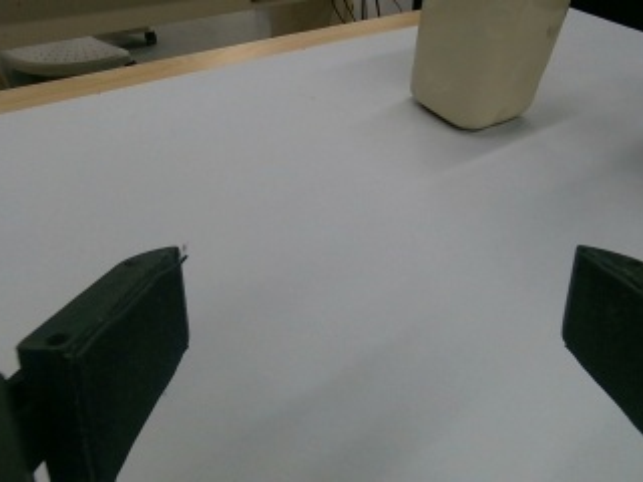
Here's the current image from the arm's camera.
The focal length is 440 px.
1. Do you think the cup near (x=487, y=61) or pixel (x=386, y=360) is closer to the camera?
pixel (x=386, y=360)
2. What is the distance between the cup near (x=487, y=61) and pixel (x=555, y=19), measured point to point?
5.8 centimeters
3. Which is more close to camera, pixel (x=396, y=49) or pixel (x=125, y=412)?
pixel (x=125, y=412)
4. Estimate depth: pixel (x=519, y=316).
21.2 centimeters
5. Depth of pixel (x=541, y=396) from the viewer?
18.2 centimeters
